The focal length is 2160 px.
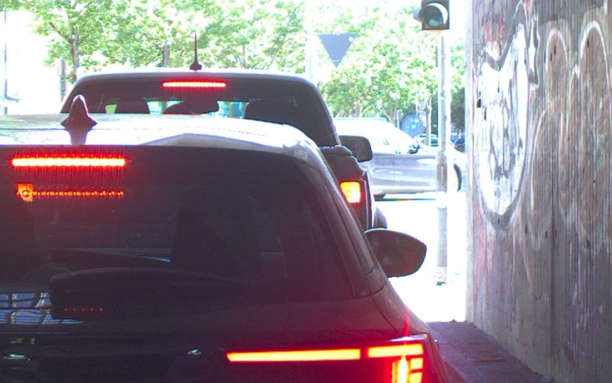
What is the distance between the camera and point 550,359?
12684 millimetres

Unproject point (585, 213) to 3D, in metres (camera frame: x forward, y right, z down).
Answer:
(11.48, 1.48, 0.12)

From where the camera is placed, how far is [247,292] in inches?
181

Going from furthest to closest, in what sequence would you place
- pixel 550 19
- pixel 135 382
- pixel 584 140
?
pixel 550 19 → pixel 584 140 → pixel 135 382

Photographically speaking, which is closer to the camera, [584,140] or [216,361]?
[216,361]

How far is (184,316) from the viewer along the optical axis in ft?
14.3

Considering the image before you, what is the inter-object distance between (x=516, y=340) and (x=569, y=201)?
241 cm

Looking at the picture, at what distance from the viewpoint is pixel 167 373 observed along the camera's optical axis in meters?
4.28

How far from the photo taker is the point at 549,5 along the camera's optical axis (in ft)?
41.9

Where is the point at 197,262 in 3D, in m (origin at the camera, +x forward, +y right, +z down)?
(4.64, -0.23, 0.15)

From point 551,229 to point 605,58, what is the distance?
200 cm

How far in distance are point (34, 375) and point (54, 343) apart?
0.28 feet

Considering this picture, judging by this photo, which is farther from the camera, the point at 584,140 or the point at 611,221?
the point at 584,140

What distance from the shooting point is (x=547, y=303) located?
503 inches

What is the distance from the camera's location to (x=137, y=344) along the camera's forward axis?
170 inches

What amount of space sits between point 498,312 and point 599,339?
425 centimetres

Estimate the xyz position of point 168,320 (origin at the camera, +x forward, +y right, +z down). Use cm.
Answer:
(435, -28, 26)

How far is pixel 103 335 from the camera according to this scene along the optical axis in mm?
4332

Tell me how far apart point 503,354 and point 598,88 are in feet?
10.5

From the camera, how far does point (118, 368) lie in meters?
4.29

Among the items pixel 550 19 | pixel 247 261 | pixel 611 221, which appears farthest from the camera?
pixel 550 19

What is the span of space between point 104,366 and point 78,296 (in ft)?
2.39
